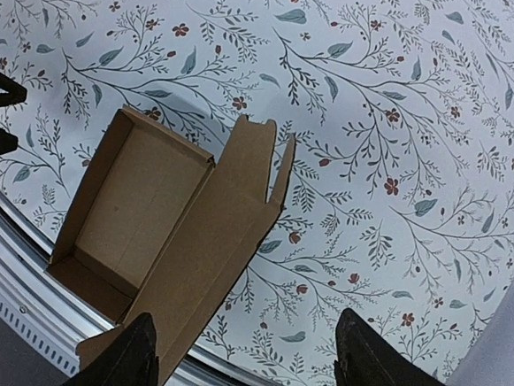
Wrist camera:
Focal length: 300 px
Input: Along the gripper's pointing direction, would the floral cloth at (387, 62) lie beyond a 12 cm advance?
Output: Yes.
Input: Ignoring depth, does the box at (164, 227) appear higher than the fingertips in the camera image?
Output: Yes.
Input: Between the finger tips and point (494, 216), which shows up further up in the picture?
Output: Point (494, 216) is further up in the picture.
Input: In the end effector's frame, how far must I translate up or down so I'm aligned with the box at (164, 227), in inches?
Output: It's 3.4 in down.
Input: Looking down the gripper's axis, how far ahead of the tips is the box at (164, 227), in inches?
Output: Looks like 7.1 in.
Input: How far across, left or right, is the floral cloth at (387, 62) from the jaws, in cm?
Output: 16.0 cm right, approximately.
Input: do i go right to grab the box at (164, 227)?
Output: No.
